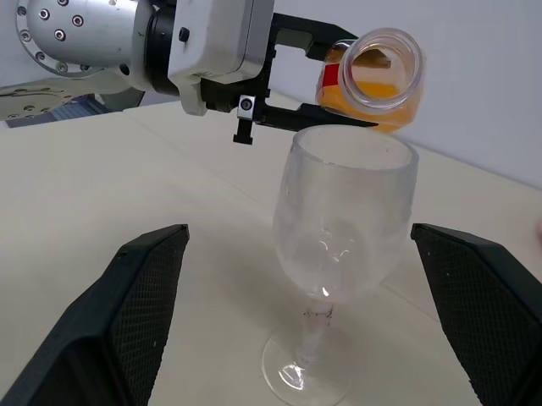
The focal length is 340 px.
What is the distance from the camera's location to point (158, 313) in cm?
7.7

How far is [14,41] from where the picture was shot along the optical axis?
172 mm

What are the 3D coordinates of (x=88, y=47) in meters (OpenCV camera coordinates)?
(-0.094, -0.083, 0.174)

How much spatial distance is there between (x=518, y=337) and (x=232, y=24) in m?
0.137

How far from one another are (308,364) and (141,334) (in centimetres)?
22.3

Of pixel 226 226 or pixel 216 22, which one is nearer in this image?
pixel 216 22

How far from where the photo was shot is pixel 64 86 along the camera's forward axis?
19.0 cm

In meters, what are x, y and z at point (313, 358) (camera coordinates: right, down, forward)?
(0.038, 0.124, 0.264)

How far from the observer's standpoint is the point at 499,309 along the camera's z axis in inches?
2.58

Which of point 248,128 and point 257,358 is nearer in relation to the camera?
point 248,128

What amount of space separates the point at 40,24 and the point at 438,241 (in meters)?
0.209

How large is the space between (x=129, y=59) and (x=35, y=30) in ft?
0.161

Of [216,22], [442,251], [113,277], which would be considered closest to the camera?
[113,277]

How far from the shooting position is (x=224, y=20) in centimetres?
13.3

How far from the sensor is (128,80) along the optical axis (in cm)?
18.8

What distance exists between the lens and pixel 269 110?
0.189 metres

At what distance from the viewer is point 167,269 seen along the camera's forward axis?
3.30 inches
